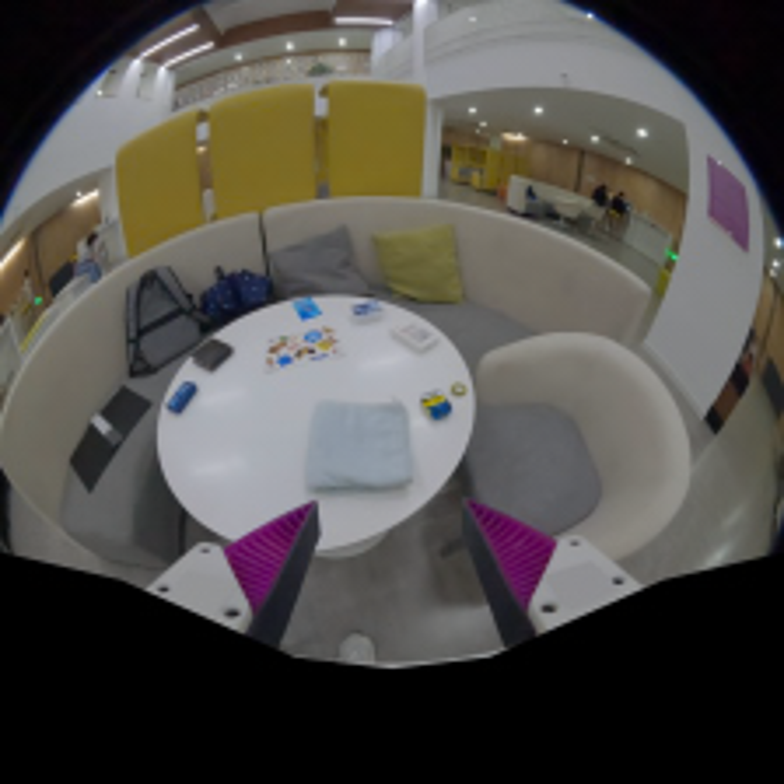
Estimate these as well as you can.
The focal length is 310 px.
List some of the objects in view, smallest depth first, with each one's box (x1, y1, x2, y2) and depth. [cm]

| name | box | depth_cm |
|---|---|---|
| light blue folded cloth | [304, 402, 413, 490] | 58.5 |
| blue and yellow box | [420, 392, 452, 420] | 64.7 |
| beige armchair | [476, 332, 690, 560] | 66.7 |
| black wallet | [192, 340, 234, 371] | 75.9 |
| colourful sticker sheet | [266, 326, 343, 371] | 82.4 |
| white box | [392, 322, 438, 354] | 82.7 |
| blue packet | [294, 298, 322, 322] | 94.8 |
| gray backpack | [126, 266, 210, 378] | 108.5 |
| gray pillow | [270, 224, 371, 298] | 136.5 |
| yellow-green pillow | [371, 224, 462, 304] | 139.1 |

